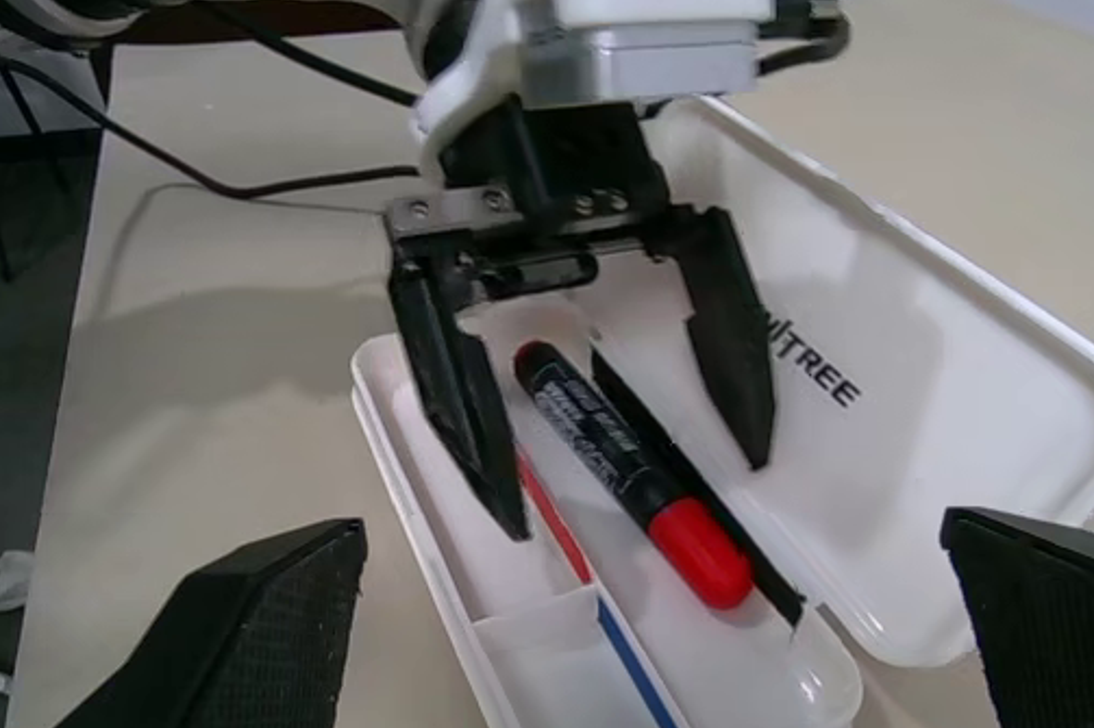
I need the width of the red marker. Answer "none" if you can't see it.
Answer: About 0.7 inches.
